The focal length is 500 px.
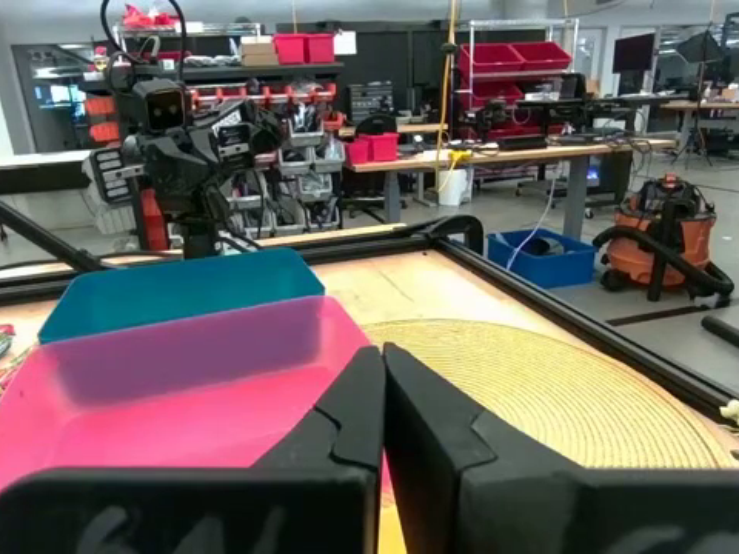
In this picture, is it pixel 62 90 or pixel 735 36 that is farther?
pixel 735 36

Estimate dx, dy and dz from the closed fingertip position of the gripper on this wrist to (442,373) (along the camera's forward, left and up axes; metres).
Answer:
(0.346, -0.063, -0.068)

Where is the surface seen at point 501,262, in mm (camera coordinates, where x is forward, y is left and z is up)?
(2825, -721, 80)

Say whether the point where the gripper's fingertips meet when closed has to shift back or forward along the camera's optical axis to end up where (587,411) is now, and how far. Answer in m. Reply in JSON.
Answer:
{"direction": "forward", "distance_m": 0.286}

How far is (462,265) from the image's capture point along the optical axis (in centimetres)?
72.8

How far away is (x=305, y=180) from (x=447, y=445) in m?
2.247

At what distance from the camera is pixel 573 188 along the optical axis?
10.133 feet

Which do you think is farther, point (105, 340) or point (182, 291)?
point (182, 291)

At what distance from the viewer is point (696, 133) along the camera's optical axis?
485.7cm

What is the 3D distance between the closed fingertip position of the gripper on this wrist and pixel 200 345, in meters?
0.353

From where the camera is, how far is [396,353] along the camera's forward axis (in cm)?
10.0

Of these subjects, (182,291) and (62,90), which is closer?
(182,291)

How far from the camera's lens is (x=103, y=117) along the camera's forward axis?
2396mm

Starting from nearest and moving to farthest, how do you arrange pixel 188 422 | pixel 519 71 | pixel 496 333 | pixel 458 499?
pixel 458 499 < pixel 188 422 < pixel 496 333 < pixel 519 71

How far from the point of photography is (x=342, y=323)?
0.429 metres

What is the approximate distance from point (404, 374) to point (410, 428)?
0.50 inches

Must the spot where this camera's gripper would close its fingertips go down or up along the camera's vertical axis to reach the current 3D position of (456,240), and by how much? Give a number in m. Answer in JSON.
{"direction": "up", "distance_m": 0.076}

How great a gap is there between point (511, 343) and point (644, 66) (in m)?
3.978

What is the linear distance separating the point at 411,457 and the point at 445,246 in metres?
0.719

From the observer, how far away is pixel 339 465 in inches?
2.27

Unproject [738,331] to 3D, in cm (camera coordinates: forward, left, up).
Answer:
(220.8, -154.6, -23.1)

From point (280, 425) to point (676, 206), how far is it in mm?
2677

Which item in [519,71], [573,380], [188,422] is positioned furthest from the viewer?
[519,71]

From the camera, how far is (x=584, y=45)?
177.96 inches

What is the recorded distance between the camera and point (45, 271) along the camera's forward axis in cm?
70.9

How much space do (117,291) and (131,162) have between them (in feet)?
0.499

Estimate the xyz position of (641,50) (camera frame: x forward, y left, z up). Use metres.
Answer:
(3.681, -1.922, 1.614)
